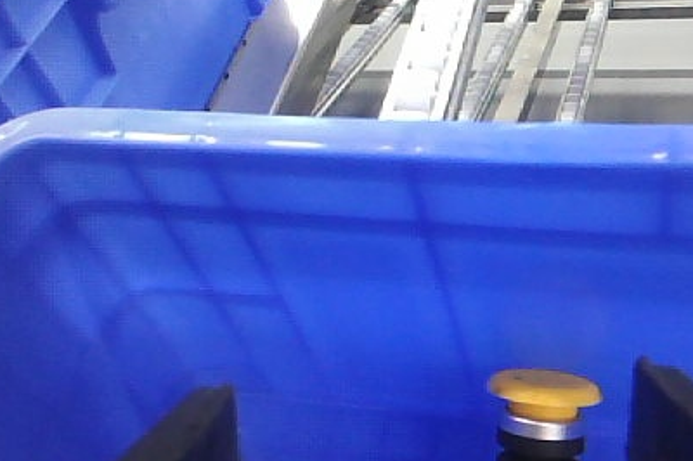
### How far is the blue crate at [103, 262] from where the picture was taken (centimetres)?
29.0 centimetres

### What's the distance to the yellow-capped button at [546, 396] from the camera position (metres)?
0.266 metres

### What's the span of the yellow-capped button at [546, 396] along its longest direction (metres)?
0.033 metres

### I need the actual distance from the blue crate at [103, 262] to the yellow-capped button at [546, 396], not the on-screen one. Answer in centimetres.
15.5 centimetres

